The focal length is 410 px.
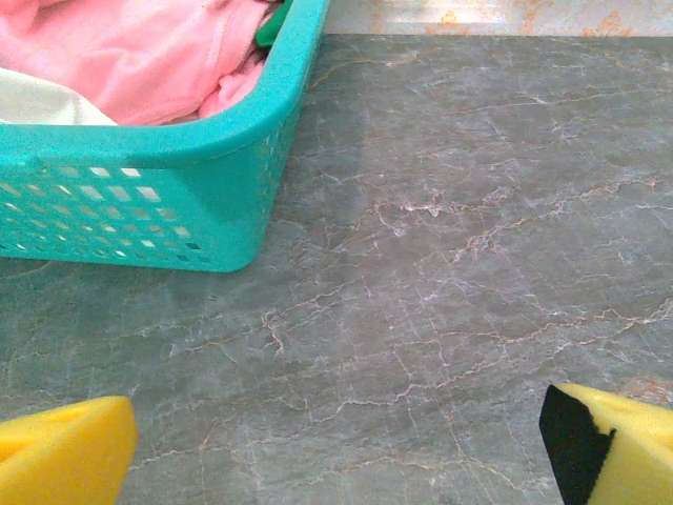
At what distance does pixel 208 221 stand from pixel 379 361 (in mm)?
90

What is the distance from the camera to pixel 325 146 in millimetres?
268

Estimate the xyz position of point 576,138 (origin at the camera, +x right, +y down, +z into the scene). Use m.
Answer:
(0.156, -0.073, 0.261)

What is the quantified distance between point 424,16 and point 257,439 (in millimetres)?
389

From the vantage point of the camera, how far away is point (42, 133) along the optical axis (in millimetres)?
109

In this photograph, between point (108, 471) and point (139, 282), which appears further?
point (139, 282)

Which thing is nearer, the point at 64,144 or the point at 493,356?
the point at 64,144

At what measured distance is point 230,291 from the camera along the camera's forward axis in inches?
7.92

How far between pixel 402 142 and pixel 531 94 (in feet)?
0.361

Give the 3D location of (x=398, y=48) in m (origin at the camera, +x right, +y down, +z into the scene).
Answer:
(0.056, -0.173, 0.348)

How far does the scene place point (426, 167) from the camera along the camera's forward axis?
251mm

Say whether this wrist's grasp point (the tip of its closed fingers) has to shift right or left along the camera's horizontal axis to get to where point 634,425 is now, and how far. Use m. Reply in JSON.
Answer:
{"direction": "right", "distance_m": 0.050}

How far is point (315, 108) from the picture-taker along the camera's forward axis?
0.972 feet

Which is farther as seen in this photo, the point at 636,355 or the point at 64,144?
the point at 636,355

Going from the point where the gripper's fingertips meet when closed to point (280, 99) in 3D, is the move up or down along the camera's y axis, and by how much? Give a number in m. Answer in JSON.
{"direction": "up", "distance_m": 0.078}

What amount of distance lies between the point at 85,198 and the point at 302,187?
128 mm

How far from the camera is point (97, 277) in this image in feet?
0.693

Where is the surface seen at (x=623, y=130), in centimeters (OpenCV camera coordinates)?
(18.7, -7.9, 26.3)

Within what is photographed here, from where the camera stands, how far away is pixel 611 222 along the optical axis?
0.709 feet

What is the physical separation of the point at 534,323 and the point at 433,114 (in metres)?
0.165

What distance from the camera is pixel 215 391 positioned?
17.1cm

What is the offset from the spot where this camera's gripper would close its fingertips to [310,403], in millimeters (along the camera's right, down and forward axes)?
(-9, 25, 72)

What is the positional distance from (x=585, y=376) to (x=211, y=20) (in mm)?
255

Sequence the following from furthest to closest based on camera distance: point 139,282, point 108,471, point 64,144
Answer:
point 139,282
point 64,144
point 108,471

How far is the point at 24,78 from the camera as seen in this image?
5.74 inches

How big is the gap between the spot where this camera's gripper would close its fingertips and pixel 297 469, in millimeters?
74

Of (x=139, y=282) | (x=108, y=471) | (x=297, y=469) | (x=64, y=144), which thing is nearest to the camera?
(x=108, y=471)
